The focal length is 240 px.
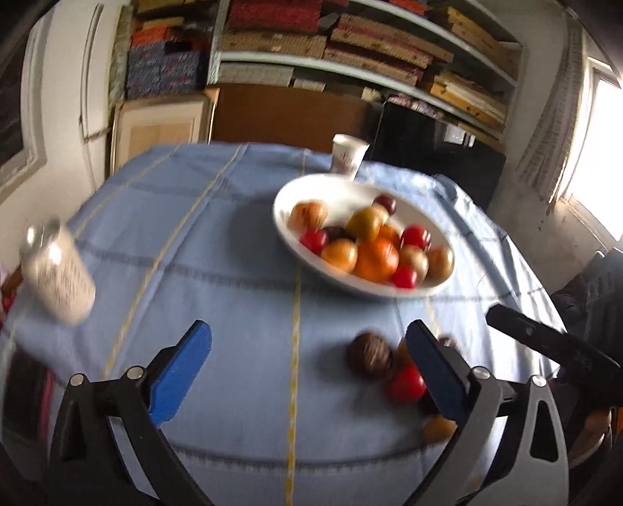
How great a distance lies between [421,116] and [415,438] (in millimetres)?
1362

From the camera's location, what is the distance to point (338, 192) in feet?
1.28

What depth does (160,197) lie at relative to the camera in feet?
1.06

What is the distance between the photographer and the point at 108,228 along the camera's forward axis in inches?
9.61

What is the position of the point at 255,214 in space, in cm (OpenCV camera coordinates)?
(-7.4, -5.9, 33.0)

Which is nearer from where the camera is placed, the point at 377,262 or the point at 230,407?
the point at 230,407

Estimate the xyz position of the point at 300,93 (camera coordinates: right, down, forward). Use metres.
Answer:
(-0.038, -0.844, 1.034)

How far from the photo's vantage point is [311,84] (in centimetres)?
105.8

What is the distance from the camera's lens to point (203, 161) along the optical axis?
44.7 cm

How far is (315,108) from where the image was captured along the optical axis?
1.08m

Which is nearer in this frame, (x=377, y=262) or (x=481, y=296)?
(x=377, y=262)

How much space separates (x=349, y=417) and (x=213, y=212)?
11.75 inches

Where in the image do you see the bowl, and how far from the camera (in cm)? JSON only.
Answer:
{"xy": [374, 253], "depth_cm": 23.6}

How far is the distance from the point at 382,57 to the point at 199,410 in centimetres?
153.0

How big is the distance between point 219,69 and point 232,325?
4.437 ft

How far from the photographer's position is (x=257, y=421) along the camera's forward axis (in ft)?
0.46

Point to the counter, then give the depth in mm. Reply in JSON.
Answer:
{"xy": [234, 273], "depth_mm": 244}

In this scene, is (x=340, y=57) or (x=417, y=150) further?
(x=417, y=150)

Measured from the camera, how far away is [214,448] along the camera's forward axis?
118 mm
